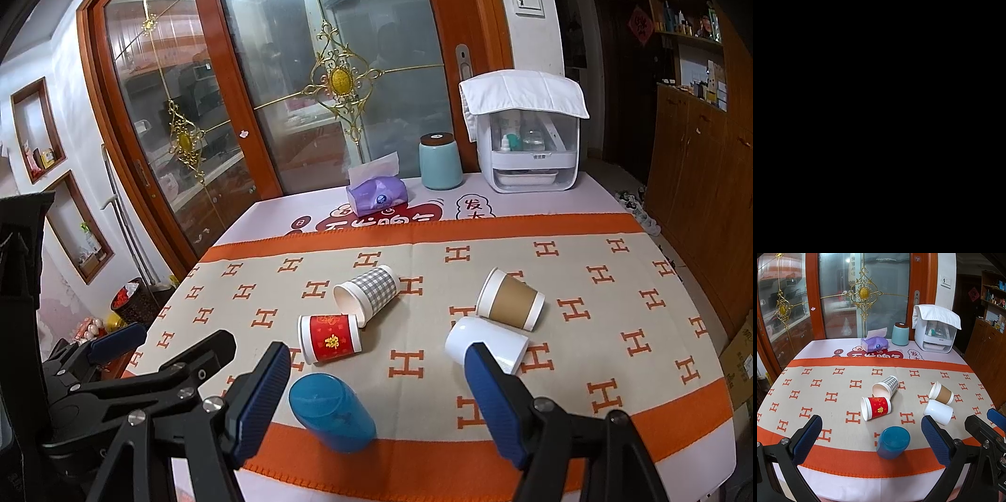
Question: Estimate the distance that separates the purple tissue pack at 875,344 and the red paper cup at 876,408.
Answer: 0.426 metres.

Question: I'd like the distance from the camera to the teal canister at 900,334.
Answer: 0.702 metres.

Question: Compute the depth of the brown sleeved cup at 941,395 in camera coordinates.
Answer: 0.385 metres.

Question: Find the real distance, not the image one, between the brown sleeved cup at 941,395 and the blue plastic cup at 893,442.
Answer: 0.268 metres.

